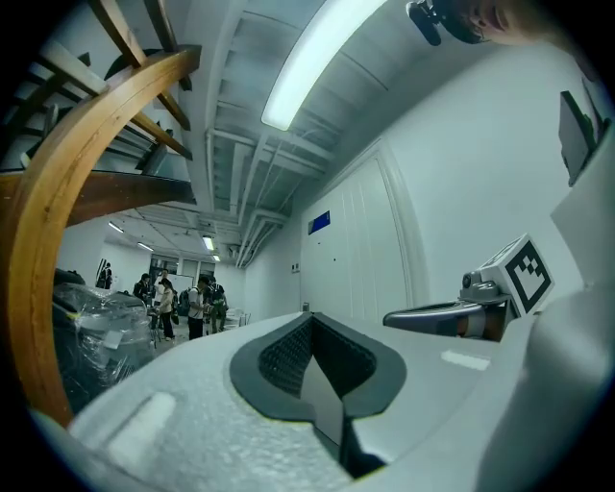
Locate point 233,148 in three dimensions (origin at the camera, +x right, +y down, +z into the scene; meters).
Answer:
(-0.756, -0.924, 1.200)

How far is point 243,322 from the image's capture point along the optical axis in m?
3.30

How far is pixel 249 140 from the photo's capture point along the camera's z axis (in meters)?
0.93

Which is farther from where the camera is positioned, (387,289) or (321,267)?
(321,267)

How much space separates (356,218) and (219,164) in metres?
1.58

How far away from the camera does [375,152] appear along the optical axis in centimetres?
77.0

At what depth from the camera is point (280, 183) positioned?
1.71 meters

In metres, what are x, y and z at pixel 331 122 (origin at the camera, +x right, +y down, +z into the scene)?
(0.181, -0.984, 0.996)

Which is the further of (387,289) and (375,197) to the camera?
(375,197)

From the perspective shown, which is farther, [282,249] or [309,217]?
[282,249]

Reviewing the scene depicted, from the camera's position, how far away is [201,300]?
232.2 centimetres

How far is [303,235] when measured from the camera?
133.6 cm

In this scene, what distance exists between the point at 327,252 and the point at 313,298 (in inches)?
14.68

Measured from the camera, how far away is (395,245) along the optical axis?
2.015 ft

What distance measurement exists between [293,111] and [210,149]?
2.702 ft

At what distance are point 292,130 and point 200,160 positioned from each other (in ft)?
2.88

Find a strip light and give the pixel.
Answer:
(316,58)

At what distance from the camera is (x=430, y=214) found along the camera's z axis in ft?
1.59
